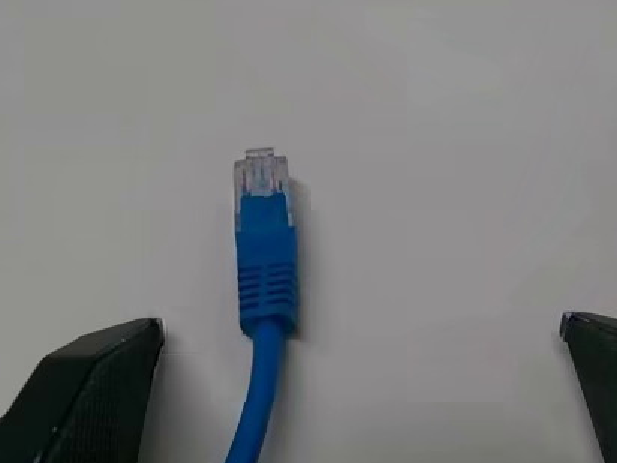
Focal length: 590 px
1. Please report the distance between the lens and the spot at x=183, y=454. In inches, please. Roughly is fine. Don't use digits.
Four inches.
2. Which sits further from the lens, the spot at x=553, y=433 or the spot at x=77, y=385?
The spot at x=553, y=433.
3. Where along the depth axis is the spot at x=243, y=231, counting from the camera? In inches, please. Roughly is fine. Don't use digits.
Four inches.
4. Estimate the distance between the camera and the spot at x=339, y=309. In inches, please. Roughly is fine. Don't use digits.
Four inches.
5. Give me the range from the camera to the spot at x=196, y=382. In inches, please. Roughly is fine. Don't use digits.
Four inches.
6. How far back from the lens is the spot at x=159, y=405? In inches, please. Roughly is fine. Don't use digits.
Four inches.
